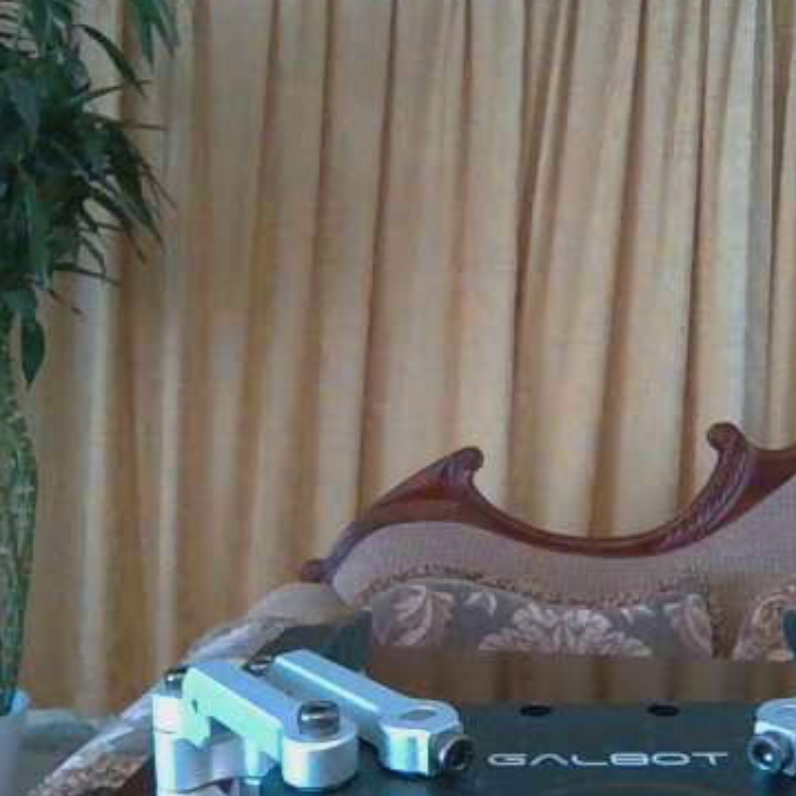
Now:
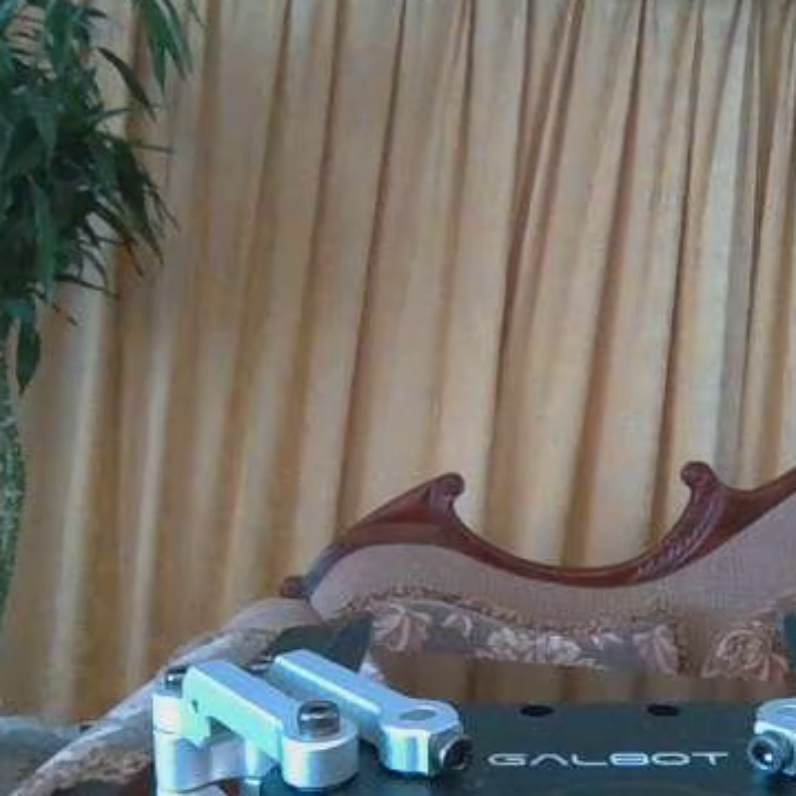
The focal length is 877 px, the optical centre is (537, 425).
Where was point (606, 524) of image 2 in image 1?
[633, 490]
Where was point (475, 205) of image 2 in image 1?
[481, 168]
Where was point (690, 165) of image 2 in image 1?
[703, 113]
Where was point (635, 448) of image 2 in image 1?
[659, 412]
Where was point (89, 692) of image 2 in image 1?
[119, 685]
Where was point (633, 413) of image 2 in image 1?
[655, 375]
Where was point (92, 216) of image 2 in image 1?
[88, 201]
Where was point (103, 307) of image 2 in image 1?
[107, 294]
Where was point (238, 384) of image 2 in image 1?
[250, 366]
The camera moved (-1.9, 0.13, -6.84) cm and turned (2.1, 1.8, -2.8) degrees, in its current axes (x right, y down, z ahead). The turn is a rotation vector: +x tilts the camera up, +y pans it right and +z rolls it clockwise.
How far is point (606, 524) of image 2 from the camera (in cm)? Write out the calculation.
Match in image 1: (633, 490)
Lens distortion: small
Corrected for the turn = (633, 490) rotated by (-2.1, -1.8, 2.8) degrees = (601, 526)
Shift in x = 601 - 606 = -5 px, too small to triangulate
Depth: about 250.6 cm
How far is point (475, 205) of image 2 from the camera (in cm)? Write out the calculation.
Match in image 1: (481, 168)
Lens distortion: small
Corrected for the turn = (481, 168) rotated by (-2.1, -1.8, 2.8) degrees = (466, 199)
Shift in x = 466 - 475 = -9 px, too small to triangulate
Depth: about 248.4 cm
